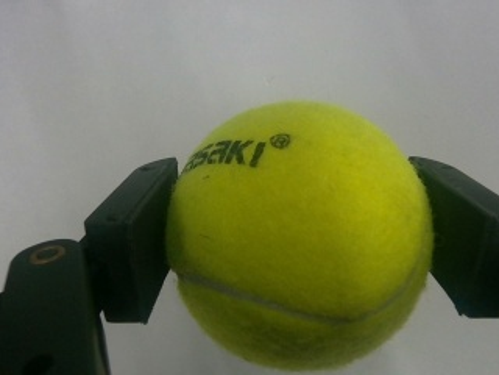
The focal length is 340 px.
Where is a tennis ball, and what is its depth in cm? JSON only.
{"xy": [298, 239], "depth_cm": 6.6}
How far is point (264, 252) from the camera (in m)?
0.07
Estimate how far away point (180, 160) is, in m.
0.18
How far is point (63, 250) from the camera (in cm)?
7.0
